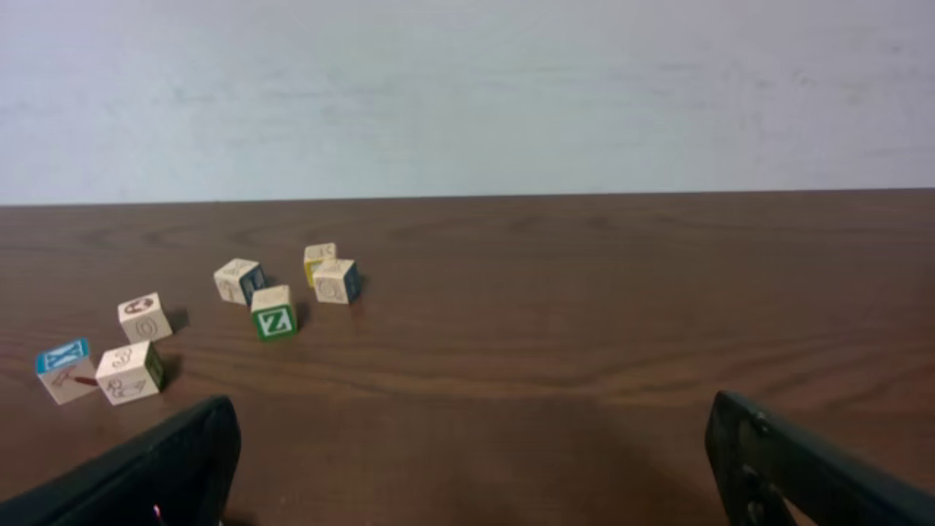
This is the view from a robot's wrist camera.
**Between the claim that the block seen at x=63, y=364 is further left than the blue-faced cube seen at x=238, y=276 and the claim that the blue-faced cube seen at x=238, y=276 is further left than the block seen at x=63, y=364, which is mistaken, the first claim or the second claim?
[1] the second claim
[2] the first claim**
[1] the second claim

**Calling sorted(objects, key=lambda o: o.y) on pixel coordinates with y pointing down, which is last, the blue-faced cube seen at x=238, y=276 or the block seen at x=63, y=364?
[1] the blue-faced cube
[2] the block**
[2] the block

**Rotate the picture 270 degrees clockwise. Does the block seen at x=63, y=364 end up below or above the green-numbered cube seen at x=271, y=307?
[1] below
[2] above**
[1] below

**Hit the green-numbered cube seen at x=271, y=307 sideways toward the nearest side edge of the frame. Which way is that, left or right?
[1] left
[2] right**
[1] left

